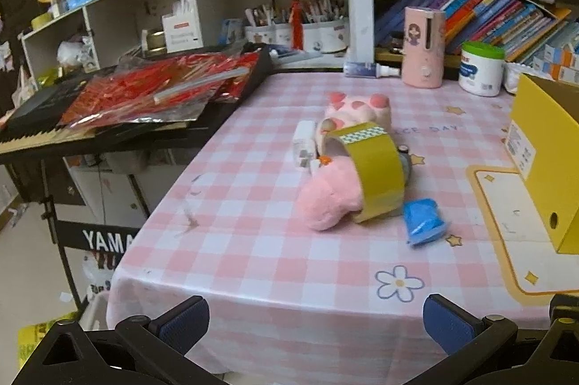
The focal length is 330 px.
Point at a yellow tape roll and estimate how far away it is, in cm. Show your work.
Position in the image: (376, 174)
Edge pixels: (358, 124), (387, 213)
Apparent span = √((387 - 358)² + (213 - 124)²) = 94 px
Real span ≈ 8.7 cm
Depth = focal length · real span / apparent span = 330 · 8.7 / 94 = 30.5 cm
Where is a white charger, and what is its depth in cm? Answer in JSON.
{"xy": [304, 143], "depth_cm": 37.3}
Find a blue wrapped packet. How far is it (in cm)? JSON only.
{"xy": [423, 221], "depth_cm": 29.2}
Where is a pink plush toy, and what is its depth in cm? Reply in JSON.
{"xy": [338, 196], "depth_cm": 29.6}
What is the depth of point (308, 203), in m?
0.297
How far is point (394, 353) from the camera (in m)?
0.267
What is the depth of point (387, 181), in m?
0.283
